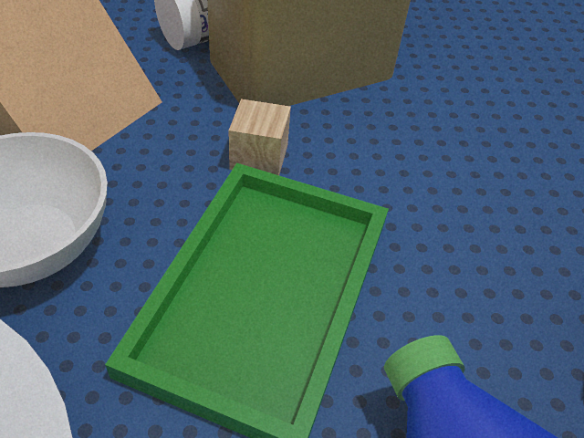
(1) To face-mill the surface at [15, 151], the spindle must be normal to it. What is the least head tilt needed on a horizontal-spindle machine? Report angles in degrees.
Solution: 18 deg.
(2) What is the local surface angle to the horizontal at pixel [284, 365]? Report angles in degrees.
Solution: 0 deg.
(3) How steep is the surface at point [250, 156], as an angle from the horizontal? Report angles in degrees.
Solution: 90 deg.
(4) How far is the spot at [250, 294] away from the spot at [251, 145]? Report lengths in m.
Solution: 0.10 metres.
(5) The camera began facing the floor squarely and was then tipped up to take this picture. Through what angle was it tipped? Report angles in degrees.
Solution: 42 deg.
